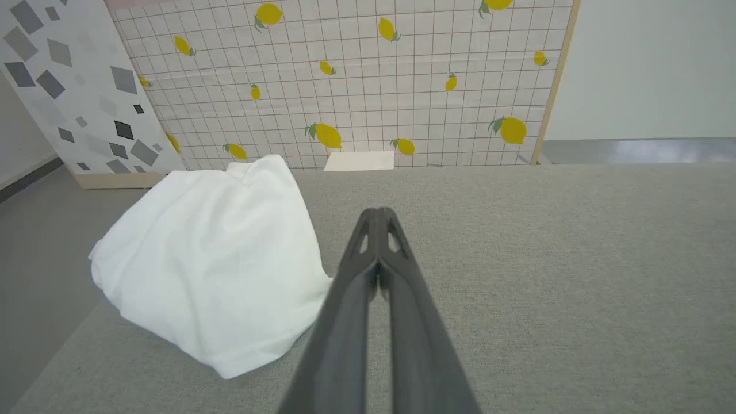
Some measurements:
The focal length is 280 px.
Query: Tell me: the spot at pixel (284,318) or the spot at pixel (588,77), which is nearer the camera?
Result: the spot at pixel (284,318)
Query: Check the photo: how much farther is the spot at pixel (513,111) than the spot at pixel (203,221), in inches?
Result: approx. 24.7 in
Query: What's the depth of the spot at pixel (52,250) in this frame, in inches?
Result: approx. 36.7 in
